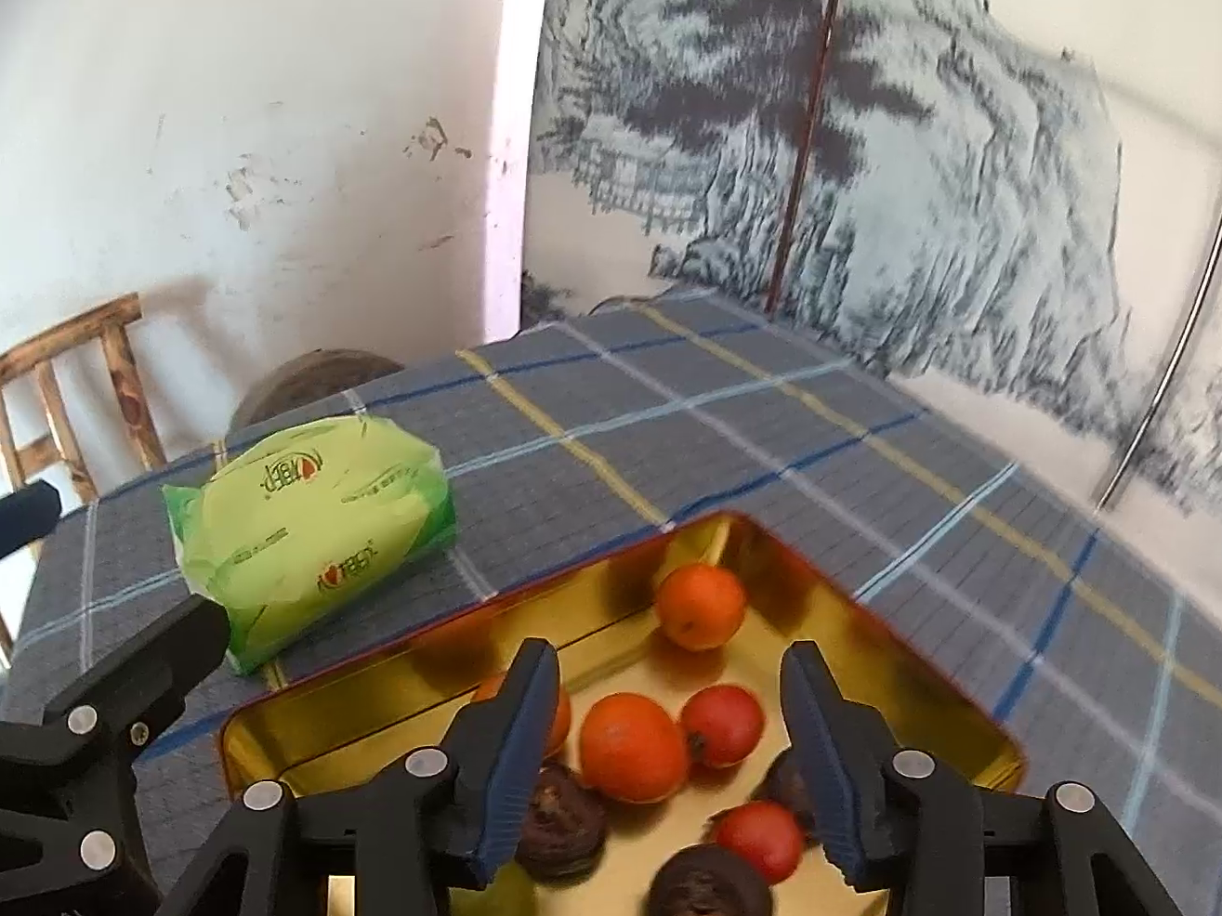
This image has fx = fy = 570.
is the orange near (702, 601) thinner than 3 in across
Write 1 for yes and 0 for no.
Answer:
1
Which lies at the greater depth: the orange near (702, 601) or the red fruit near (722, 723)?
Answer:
The orange.
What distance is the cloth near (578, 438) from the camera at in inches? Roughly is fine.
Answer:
About 15 in.
